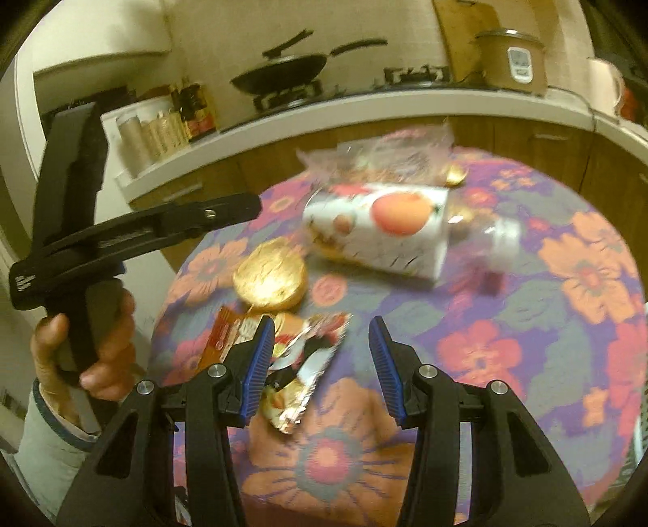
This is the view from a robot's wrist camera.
**Compare the gold wrapper at pixel (269,278) with the torn foil packet at pixel (299,377): which one is closer to the camera?**
The torn foil packet

**If I drew a straight line from pixel (482,375) to the torn foil packet at pixel (299,377), how long would it be?**
113 mm

**What is the depth value of pixel (277,91)?**
627 mm

**Need depth of pixel (231,338) from the camera.**
168 mm

**Pixel (155,260) and pixel (441,157): which of them is farther from the lens?**
Pixel (155,260)

**900 mm — is pixel (468,130) closer than that to the camera?**
Yes

**From where the camera sits, does pixel (166,176) lie nearer than pixel (482,375)?**
No

